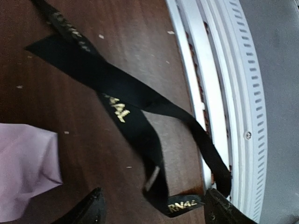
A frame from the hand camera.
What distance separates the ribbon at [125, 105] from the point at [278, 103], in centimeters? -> About 25 cm.
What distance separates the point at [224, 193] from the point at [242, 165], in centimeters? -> About 5 cm.
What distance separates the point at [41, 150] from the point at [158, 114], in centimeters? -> About 11 cm.
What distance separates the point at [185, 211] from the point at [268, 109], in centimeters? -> About 19 cm.
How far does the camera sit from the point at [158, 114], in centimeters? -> About 14 cm.
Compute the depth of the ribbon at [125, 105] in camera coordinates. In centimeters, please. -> About 13 cm.
